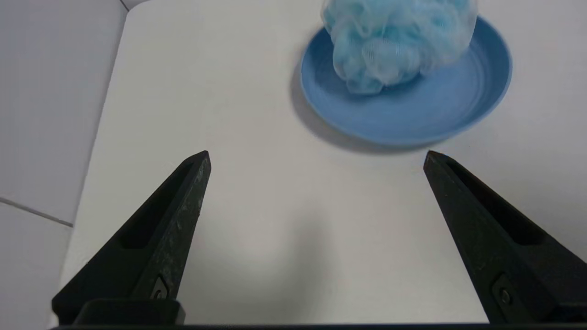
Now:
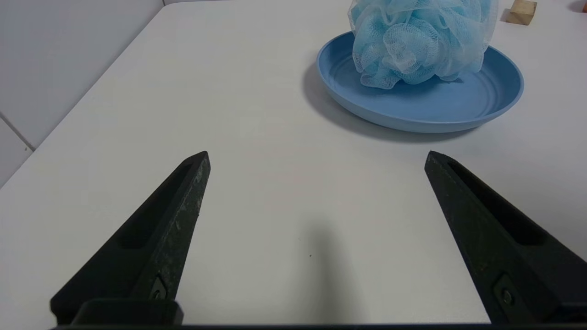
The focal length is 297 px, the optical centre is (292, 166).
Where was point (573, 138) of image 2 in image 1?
[561, 121]
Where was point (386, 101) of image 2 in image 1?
[375, 106]
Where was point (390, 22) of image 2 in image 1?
[366, 33]
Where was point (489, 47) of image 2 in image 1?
[477, 22]
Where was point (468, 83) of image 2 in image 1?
[457, 70]
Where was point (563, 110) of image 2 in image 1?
[556, 84]
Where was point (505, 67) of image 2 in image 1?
[495, 47]
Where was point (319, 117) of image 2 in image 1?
[311, 135]
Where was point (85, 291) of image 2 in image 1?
on the gripper
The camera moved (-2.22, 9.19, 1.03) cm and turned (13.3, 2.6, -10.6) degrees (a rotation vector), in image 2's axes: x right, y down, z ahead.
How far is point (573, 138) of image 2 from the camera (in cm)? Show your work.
Match in image 1: (561, 121)
Lens distortion: small
Without the rotation = (561, 121) rotated by (-13.3, -2.6, 10.6) degrees = (537, 238)
Parallax in y = 238 - 138 = 100 px
Pixels from centre = 238 - 166 = 72 px
Depth = (focal length * move down - pixels from centre * move ahead) / parallax = (297 * 9.19 - 72 * 1.03) / 100 = (2729.43 - 74.16) / 100 = 2655.27 / 100 = 26.6 cm
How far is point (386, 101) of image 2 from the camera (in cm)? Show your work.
Match in image 1: (375, 106)
Lens distortion: small
Without the rotation = (375, 106) rotated by (-13.3, -2.6, 10.6) degrees = (363, 190)
Parallax in y = 190 - 101 = 89 px
Pixels from centre = 190 - 166 = 24 px
Depth = (focal length * move down - pixels from centre * move ahead) / parallax = (297 * 9.19 - 24 * 1.03) / 89 = (2729.43 - 24.72) / 89 = 2704.71 / 89 = 30.4 cm
